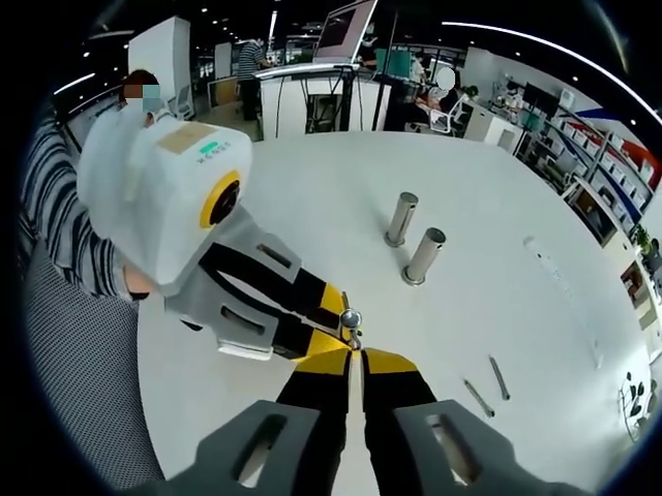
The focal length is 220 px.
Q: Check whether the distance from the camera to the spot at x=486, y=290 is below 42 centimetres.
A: yep
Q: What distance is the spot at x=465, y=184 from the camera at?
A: 38.5 centimetres
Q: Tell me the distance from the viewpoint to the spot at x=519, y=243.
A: 28.7 centimetres
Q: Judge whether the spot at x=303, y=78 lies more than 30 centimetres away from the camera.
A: yep
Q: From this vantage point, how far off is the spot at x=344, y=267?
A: 22.6 centimetres
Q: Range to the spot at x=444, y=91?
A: 165.7 centimetres
